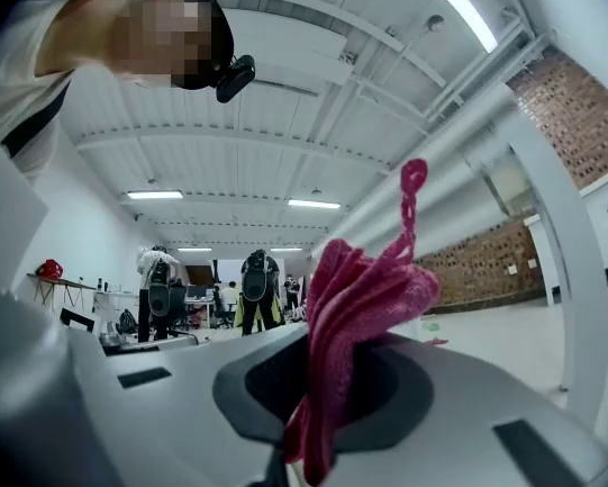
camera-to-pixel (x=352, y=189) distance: 12.2 feet.
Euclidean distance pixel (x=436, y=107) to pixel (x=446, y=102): 0.5 feet.
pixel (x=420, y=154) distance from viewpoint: 7.2 feet.
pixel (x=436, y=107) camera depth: 4.9 feet.
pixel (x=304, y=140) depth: 8.0 feet.
